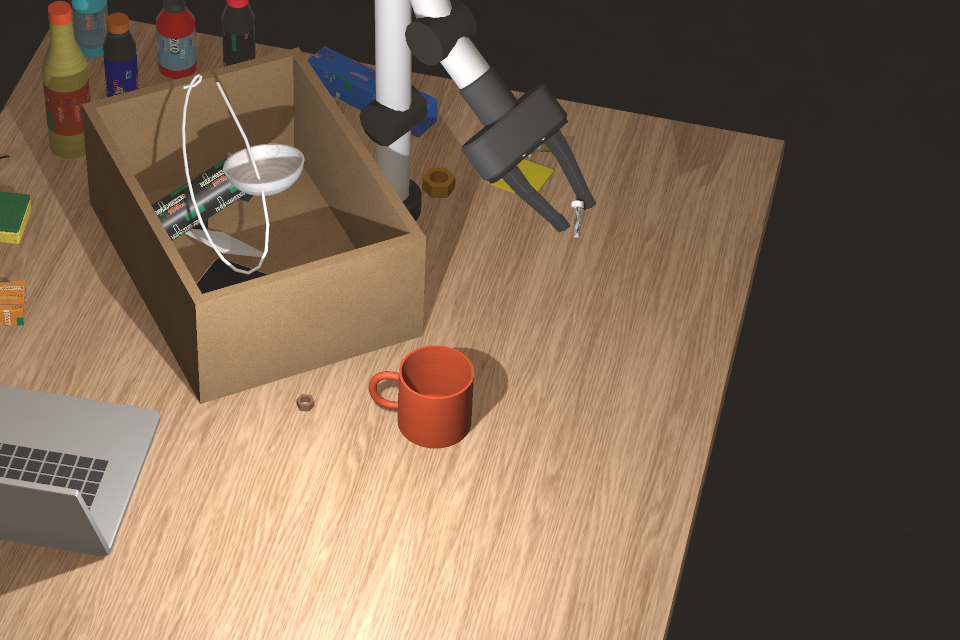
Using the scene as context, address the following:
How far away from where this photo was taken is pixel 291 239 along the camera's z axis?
3454 mm

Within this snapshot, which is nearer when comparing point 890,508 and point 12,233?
point 12,233

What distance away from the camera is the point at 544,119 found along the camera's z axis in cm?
322.4

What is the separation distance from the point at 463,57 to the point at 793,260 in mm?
1402

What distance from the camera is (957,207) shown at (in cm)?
457.7

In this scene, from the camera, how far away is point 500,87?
3.21 m

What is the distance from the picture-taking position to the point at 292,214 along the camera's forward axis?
3488 millimetres

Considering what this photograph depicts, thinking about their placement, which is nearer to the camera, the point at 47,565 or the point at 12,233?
the point at 47,565

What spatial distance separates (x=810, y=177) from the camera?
461.7cm

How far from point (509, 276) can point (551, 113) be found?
282 millimetres

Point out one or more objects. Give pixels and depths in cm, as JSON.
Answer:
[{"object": "mug", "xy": [431, 396], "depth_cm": 325.9}, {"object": "bowl", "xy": [269, 166], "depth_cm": 336.9}]

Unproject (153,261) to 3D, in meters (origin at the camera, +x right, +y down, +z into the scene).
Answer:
(-0.402, -0.072, 3.254)

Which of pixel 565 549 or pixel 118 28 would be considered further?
pixel 118 28

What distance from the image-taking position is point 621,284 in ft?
11.23

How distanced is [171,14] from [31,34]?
126.1cm

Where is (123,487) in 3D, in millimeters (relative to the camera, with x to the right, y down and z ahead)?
(-421, 198, 3121)

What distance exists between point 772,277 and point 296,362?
1.37 m

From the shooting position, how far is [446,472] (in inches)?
125.01
